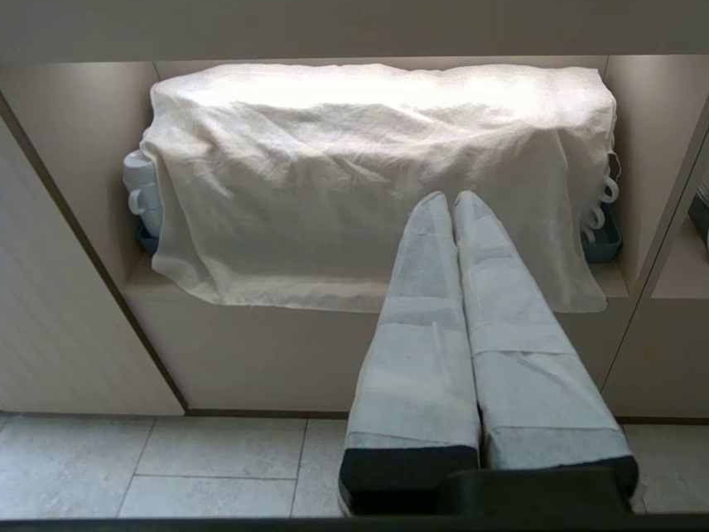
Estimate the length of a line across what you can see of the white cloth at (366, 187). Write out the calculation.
True size ≈ 67.3 cm
Edge pixels: (160, 187), (600, 189)
Apparent size = √((600 - 160)² + (189 - 187)²) = 440 px
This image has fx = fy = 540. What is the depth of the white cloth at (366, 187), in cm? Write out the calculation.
Distance = focal length · true size / apparent size = 540 · 67.3 / 440 = 82.6 cm
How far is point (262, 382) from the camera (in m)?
1.04
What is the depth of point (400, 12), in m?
0.54
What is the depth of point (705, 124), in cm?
62.1
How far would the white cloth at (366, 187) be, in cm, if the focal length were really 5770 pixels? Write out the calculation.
Distance = focal length · true size / apparent size = 5770 · 67.3 / 440 = 882.5 cm
